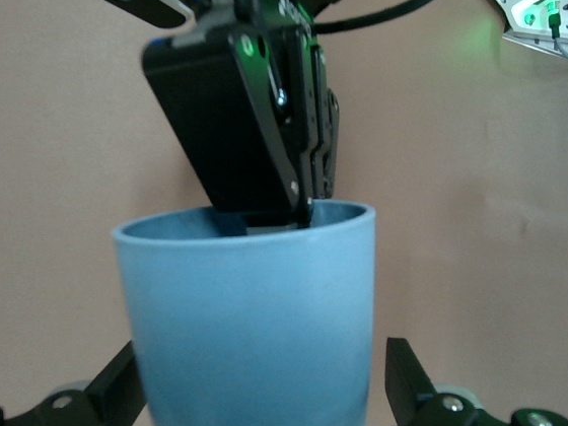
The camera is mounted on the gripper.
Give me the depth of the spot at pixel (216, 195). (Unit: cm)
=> Roughly 14.1 cm
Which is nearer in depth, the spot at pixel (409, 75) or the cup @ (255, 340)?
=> The cup @ (255, 340)
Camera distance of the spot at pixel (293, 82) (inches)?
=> Roughly 5.5 in
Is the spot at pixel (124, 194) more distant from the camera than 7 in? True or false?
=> True
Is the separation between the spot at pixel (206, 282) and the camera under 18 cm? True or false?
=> True
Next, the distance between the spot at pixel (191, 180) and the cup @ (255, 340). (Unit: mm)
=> Roughly 333 mm
